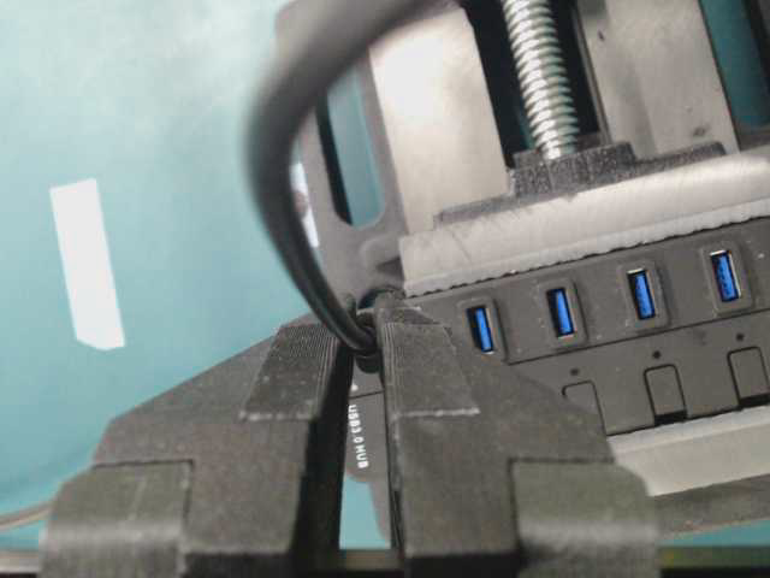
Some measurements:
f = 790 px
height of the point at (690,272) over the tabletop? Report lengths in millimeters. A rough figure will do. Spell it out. Fifty-six millimetres
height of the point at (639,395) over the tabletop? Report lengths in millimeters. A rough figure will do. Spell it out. Fifty-six millimetres
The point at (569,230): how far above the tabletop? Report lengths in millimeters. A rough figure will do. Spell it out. Fifty-six millimetres
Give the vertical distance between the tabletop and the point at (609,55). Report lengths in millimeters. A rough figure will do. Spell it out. Thirty millimetres
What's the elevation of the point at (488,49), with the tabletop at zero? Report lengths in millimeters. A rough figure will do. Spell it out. Seventeen millimetres
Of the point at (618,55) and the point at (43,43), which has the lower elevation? The point at (43,43)
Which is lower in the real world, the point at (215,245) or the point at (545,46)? The point at (215,245)
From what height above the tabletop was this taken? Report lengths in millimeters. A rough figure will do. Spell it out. Two hundred sixty-four millimetres
